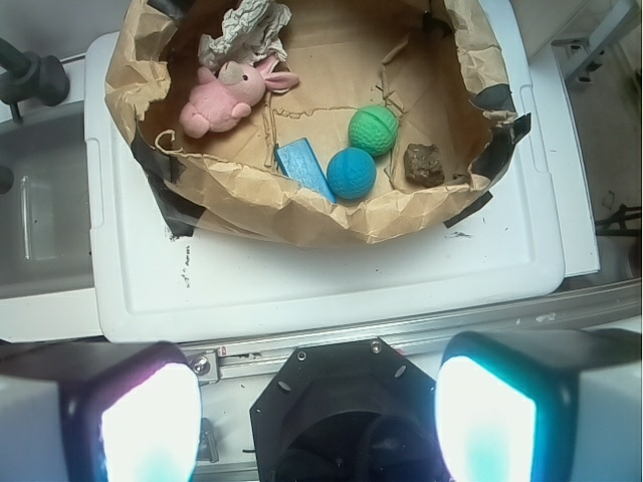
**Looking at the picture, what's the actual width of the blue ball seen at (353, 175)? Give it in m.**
0.04 meters

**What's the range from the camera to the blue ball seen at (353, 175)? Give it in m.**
0.27 meters

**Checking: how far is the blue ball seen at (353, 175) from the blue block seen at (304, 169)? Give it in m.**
0.04 meters

